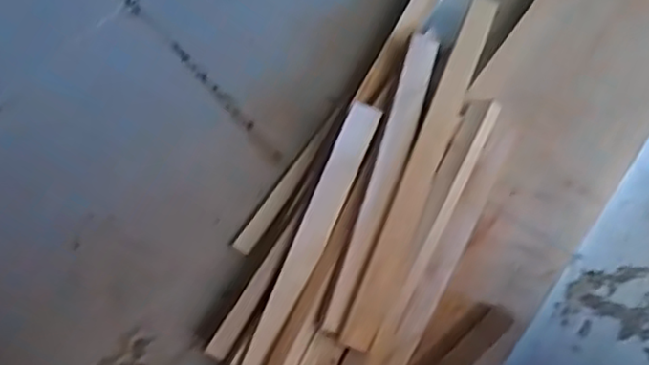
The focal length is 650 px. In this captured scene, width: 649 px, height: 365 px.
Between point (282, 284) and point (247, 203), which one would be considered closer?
point (282, 284)

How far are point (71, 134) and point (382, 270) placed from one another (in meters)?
0.348

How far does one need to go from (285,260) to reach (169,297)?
117 millimetres

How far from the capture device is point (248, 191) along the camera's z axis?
1.967 feet

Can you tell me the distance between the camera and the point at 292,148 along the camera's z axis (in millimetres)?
609

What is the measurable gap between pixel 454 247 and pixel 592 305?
0.429ft

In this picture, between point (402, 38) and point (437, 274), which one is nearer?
point (437, 274)

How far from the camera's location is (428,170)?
20.94 inches

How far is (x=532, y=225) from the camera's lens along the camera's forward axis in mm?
531

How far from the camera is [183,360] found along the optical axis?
0.559 meters

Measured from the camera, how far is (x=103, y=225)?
1.981 ft

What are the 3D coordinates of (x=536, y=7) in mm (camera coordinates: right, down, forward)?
(197, -162, 596)

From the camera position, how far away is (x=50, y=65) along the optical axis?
0.678 m

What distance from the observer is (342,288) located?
0.499 m

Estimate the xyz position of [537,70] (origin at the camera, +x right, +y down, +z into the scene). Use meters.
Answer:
(0.190, -0.100, 0.571)

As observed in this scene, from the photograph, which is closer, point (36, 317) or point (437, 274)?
point (437, 274)

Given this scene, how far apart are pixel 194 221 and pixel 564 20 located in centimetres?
37.8

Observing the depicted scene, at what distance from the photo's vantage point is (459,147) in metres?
0.545

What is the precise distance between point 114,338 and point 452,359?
0.930ft

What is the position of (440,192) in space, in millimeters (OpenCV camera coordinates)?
(95, 8, 526)

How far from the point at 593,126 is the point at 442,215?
159mm
